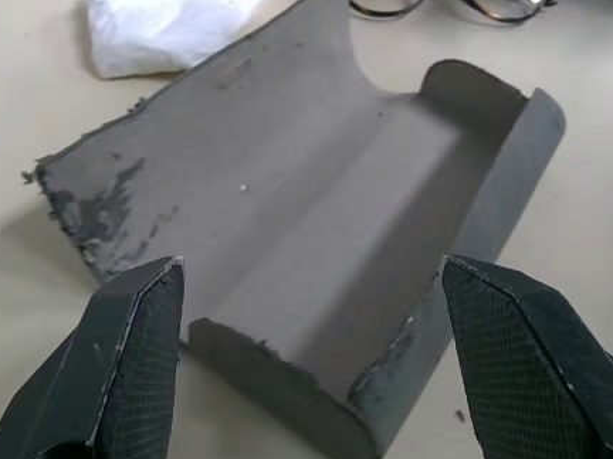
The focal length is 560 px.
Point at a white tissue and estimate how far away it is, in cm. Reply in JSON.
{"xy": [153, 23], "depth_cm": 24.3}
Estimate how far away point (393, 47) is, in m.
0.268
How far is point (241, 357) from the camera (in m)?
0.140
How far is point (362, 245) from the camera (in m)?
0.187
